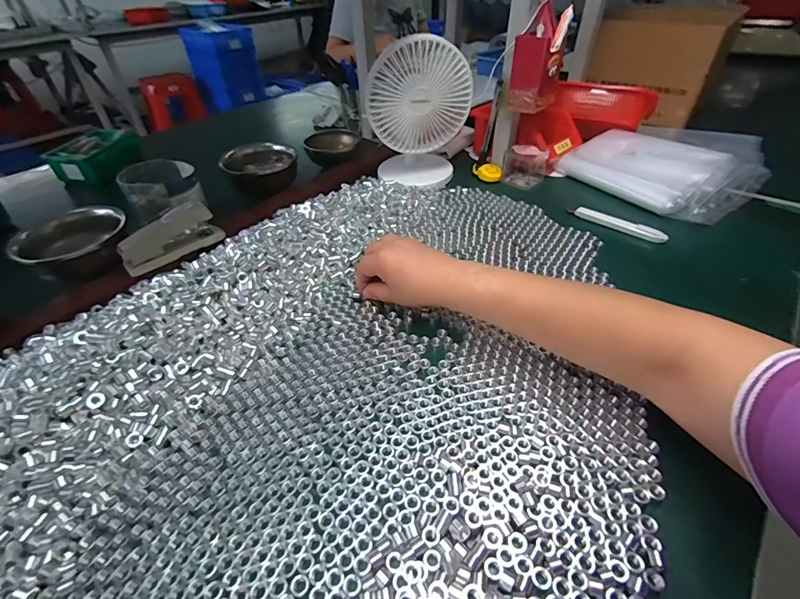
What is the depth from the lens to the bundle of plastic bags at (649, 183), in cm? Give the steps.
Opposite edges: (555, 165), (768, 179)
Physical size across the line of sight ≈ 34.5 cm
Size in pixels = √((768 - 555)² + (179 - 165)²) = 213 px
Focal length ≈ 390 px
Depth = focal length · physical size / size in pixels = 390 · 34.5 / 213 = 63.2 cm
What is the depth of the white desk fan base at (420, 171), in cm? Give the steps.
Opposite edges: (377, 171), (453, 171)
Physical size across the line of sight ≈ 13.8 cm
Size in pixels = 453 - 377 = 76 px
Depth = focal length · physical size / size in pixels = 390 · 13.8 / 76 = 70.8 cm
